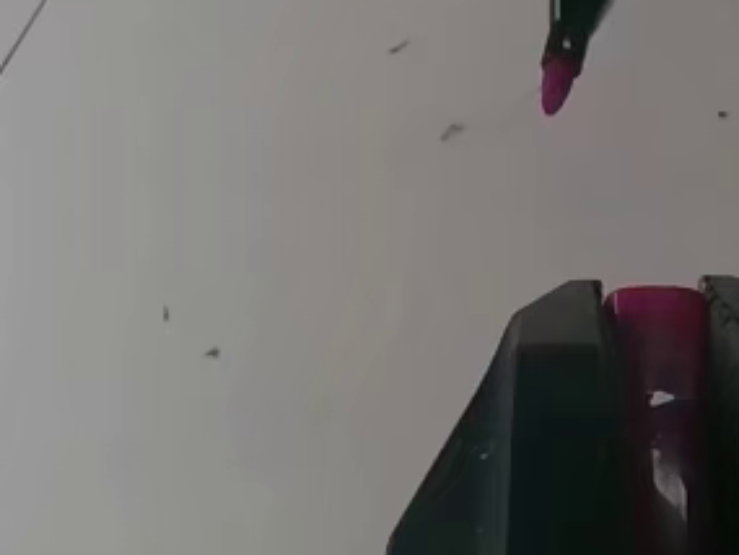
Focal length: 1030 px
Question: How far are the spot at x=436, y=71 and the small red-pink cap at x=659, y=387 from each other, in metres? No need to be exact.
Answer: 0.18 m

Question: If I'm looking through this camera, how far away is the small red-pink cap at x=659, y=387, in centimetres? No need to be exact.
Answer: 8 cm

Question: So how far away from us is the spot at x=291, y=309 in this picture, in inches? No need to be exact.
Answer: 9 in

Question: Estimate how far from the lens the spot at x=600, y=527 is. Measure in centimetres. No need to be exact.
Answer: 6 cm

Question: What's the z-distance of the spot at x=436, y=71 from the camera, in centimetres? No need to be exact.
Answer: 26 cm

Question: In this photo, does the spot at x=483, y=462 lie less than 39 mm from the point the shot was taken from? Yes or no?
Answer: No

